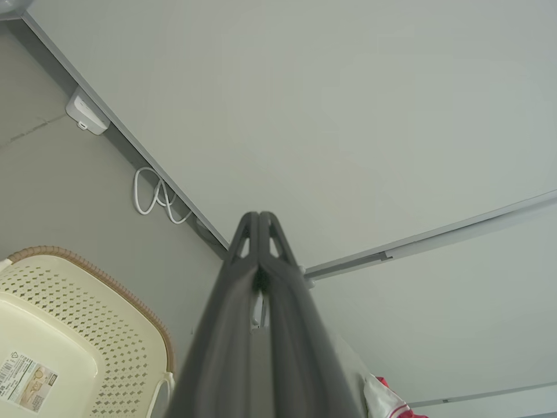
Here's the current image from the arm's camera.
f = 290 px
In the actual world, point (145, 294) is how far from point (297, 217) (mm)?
429
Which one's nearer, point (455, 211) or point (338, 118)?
point (338, 118)
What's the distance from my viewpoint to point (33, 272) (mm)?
371
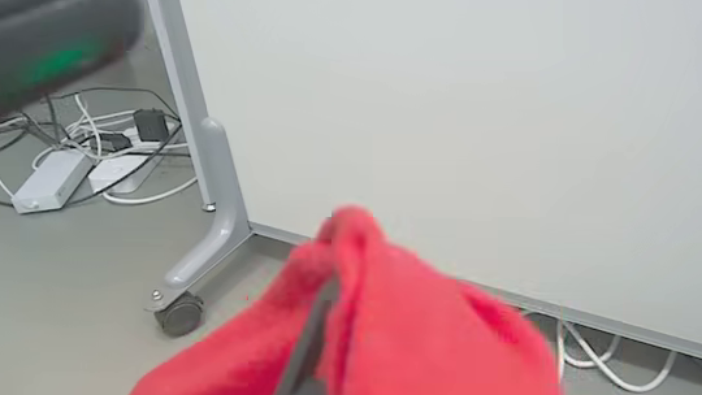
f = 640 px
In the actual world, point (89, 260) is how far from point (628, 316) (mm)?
825
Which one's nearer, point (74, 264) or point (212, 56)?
point (212, 56)
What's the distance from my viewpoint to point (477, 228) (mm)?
739
